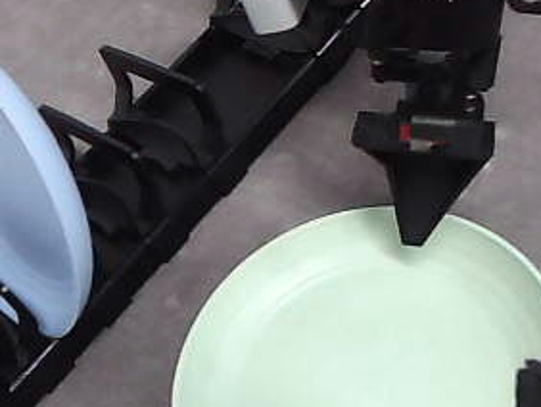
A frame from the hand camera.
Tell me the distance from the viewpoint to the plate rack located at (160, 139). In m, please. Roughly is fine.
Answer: Roughly 0.59m.
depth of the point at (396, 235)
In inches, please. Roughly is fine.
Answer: Roughly 19in.
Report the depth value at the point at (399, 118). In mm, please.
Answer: Roughly 430mm.
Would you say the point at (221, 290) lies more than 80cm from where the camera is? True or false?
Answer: False.
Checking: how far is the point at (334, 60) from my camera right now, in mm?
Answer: Roughly 603mm.
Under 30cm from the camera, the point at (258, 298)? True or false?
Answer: False.
